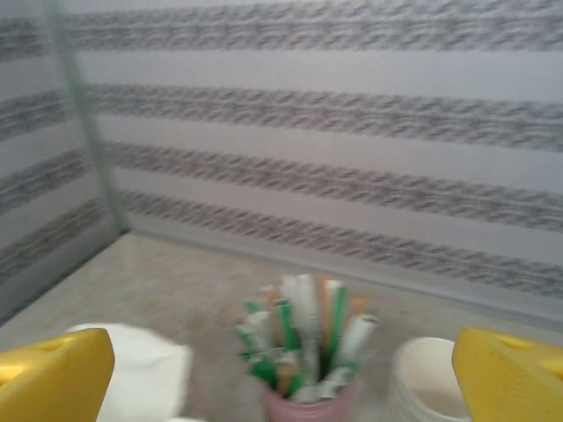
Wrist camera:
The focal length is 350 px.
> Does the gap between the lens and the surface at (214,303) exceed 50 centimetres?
yes
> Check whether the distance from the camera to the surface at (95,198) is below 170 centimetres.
yes
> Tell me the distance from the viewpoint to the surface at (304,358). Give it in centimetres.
about 37 centimetres
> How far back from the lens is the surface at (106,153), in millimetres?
about 867 millimetres
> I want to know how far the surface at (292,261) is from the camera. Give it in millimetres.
about 792 millimetres
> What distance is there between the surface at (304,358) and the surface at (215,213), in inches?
about 20 inches
